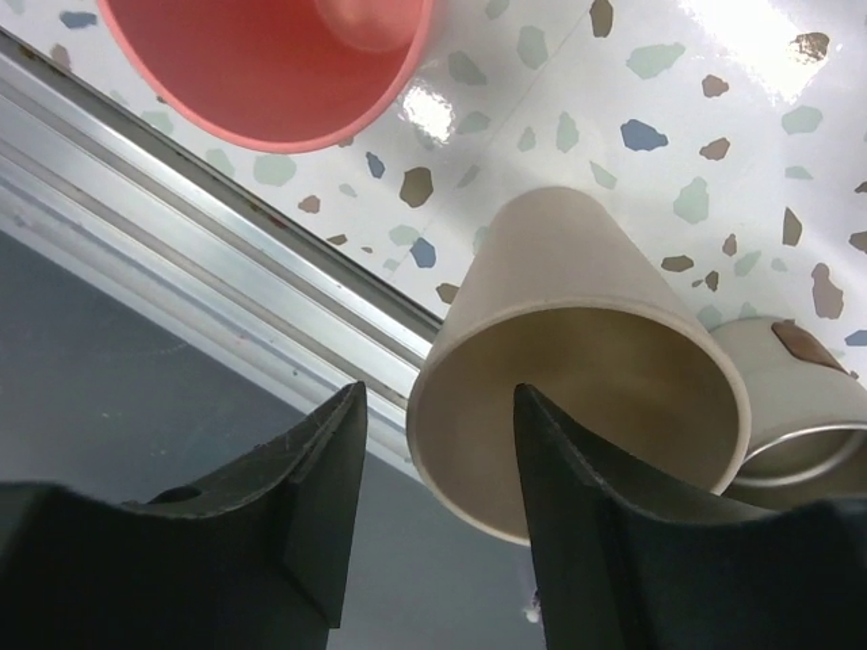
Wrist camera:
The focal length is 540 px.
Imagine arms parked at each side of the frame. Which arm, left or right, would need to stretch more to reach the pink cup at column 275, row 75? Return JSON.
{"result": "right"}

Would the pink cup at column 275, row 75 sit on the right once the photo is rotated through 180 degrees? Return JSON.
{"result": "yes"}

